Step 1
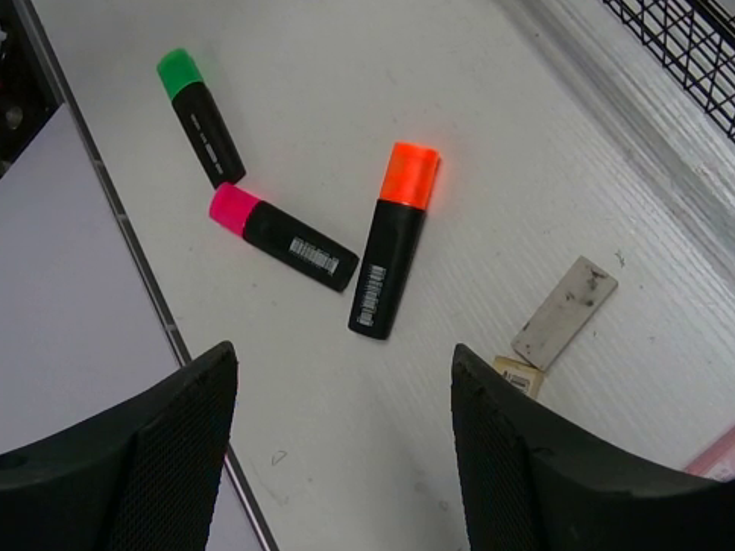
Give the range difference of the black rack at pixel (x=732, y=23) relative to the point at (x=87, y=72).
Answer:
Roughly -0.206 m
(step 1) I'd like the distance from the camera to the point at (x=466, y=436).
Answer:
Roughly 0.122 m
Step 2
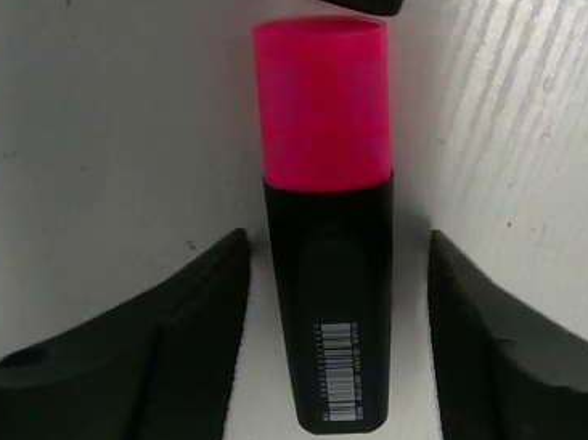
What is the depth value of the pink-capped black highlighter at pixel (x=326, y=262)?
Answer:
Roughly 0.137 m
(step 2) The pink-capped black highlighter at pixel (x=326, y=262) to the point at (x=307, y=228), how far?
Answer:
Roughly 0.010 m
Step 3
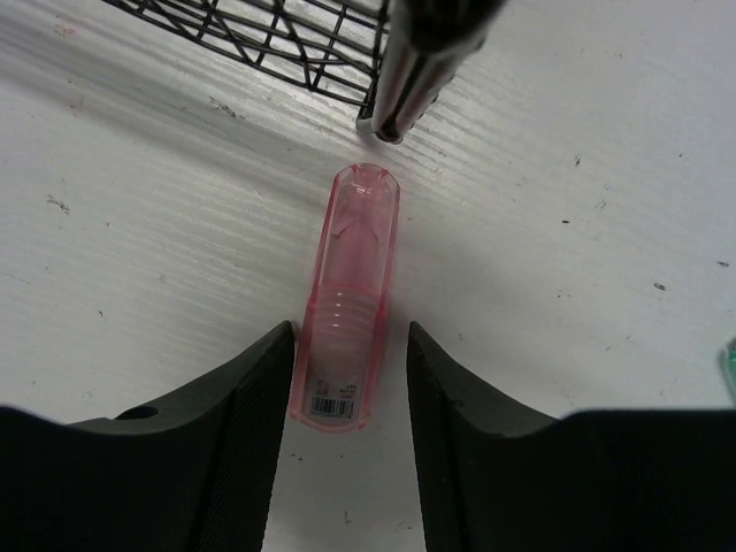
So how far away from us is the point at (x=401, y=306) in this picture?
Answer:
Roughly 0.149 m
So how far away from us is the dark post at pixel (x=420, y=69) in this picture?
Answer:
Roughly 0.045 m
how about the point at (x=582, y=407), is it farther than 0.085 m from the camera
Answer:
Yes
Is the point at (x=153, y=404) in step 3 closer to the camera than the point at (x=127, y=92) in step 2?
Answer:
Yes
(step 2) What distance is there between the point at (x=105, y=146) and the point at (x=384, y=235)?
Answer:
Roughly 0.065 m
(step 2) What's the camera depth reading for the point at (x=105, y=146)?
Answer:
Roughly 0.145 m
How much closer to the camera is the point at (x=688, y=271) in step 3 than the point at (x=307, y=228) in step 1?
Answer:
0.197 m
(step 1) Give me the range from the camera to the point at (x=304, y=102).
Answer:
Roughly 0.370 m
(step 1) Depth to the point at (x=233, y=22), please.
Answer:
Roughly 0.404 m
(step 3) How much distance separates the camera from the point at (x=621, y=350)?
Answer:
Roughly 0.154 m
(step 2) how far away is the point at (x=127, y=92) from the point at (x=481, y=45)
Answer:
Roughly 0.076 m
